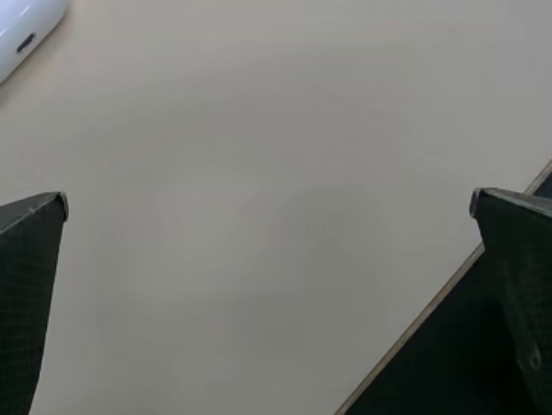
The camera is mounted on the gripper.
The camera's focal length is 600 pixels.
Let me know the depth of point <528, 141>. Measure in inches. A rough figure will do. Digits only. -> 6
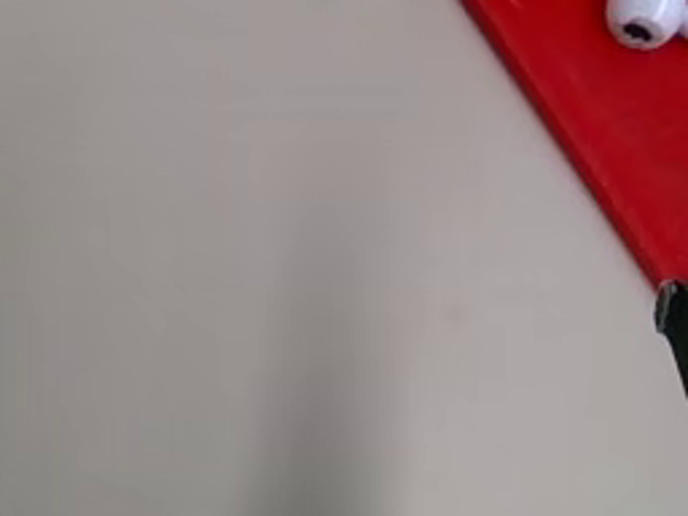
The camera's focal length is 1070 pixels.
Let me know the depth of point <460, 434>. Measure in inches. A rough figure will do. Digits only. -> 7
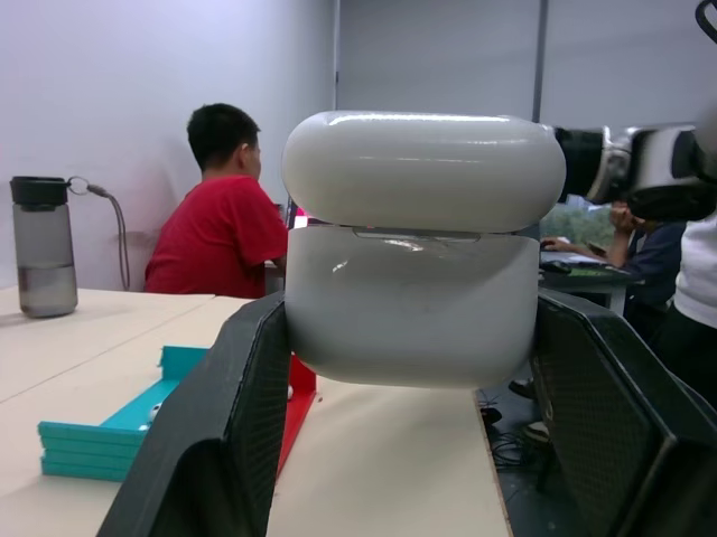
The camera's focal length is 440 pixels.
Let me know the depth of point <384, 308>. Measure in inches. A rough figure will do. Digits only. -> 3
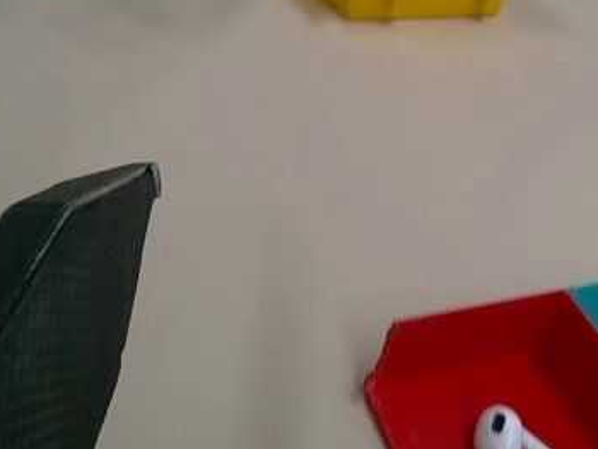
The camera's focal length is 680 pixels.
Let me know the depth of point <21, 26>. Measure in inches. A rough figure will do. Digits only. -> 15
